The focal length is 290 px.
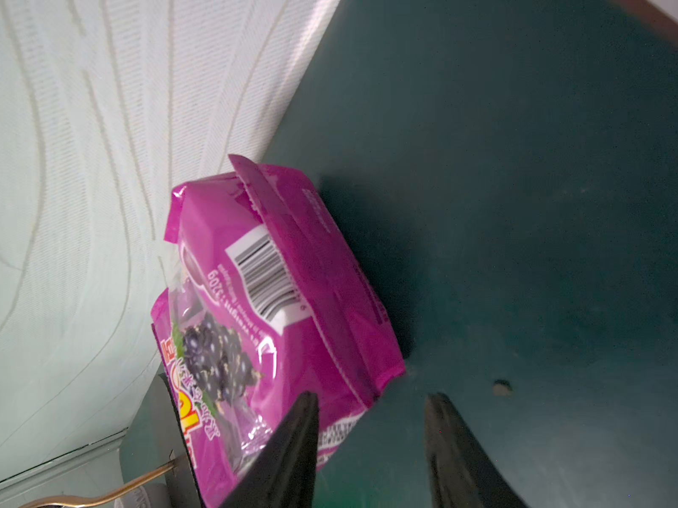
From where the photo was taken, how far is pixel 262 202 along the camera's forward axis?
133mm

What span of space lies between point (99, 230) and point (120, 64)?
0.520ft

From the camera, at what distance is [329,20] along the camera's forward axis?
178mm

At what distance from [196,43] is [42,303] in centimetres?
31.4

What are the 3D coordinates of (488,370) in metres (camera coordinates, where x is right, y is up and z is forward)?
(0.065, -0.047, 0.120)

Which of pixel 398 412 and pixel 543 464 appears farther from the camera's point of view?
pixel 398 412

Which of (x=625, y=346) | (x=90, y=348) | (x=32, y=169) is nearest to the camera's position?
(x=625, y=346)

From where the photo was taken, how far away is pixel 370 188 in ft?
0.520

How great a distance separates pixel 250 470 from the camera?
6.6 centimetres

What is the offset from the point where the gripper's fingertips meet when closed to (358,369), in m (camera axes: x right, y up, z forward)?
(0.000, 0.005, 0.022)

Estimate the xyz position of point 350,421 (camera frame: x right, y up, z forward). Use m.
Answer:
(0.006, -0.069, 0.127)

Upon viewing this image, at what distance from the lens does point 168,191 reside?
27.7cm

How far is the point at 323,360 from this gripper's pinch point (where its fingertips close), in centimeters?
2.8

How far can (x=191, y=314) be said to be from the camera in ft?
0.578

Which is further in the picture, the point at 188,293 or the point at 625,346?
the point at 188,293

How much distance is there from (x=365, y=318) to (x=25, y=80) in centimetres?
23.0

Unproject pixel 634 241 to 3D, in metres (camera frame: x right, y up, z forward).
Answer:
(0.096, 0.004, 0.085)

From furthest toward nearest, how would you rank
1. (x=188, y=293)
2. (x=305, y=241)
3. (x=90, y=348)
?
(x=90, y=348) → (x=188, y=293) → (x=305, y=241)

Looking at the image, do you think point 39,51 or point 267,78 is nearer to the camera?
point 39,51

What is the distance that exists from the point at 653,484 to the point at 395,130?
0.527ft

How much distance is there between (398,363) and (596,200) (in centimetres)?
9.6

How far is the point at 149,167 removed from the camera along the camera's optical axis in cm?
25.0

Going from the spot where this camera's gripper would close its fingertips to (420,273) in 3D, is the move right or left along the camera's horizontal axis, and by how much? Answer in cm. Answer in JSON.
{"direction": "right", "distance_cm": 3.2}

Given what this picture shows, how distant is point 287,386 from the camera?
0.116 metres

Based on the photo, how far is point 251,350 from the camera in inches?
5.02

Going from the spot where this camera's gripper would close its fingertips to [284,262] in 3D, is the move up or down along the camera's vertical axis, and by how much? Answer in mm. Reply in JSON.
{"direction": "up", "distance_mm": 46}

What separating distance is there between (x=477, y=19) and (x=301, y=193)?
107mm
